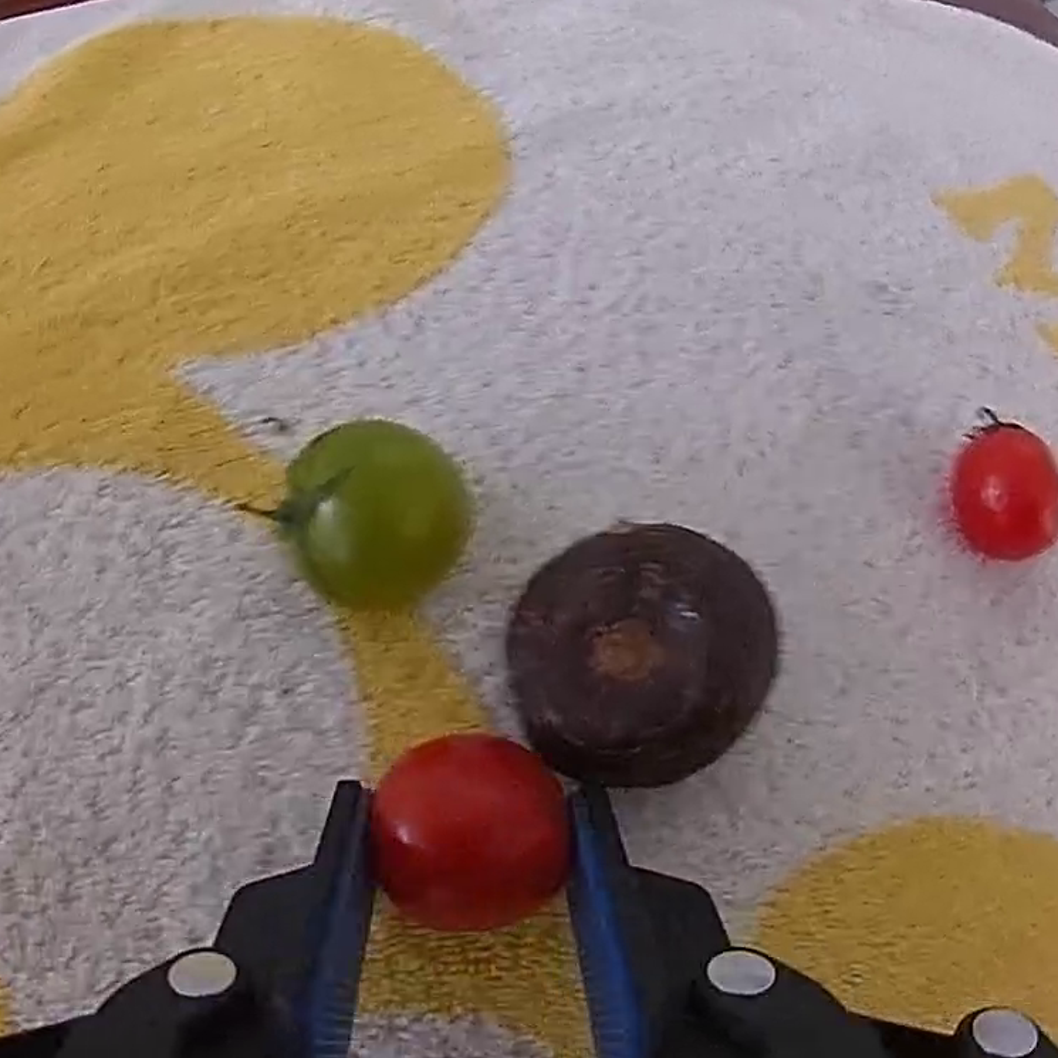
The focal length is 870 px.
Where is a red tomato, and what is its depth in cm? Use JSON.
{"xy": [469, 828], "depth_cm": 10.7}
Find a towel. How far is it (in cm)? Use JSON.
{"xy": [688, 260], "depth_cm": 18.4}
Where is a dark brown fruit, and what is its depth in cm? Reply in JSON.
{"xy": [642, 652], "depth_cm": 12.0}
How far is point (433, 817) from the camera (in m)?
0.108
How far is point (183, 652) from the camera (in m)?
0.138
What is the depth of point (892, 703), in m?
0.144
